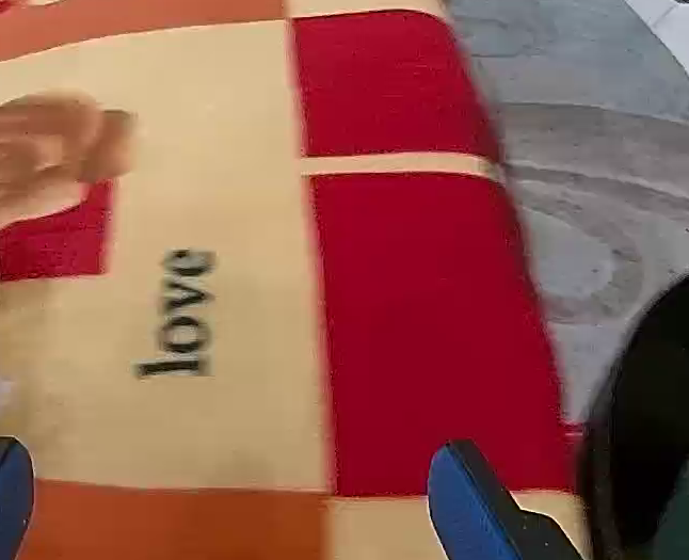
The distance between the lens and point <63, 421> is 8 inches.
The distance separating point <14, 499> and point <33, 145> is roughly 10 inches.
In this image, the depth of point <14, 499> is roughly 4 inches.
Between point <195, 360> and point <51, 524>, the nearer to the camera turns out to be point <51, 524>.
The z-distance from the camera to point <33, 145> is 12 inches.
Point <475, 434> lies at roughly 7 inches from the camera.
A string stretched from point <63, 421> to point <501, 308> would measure 6 inches.
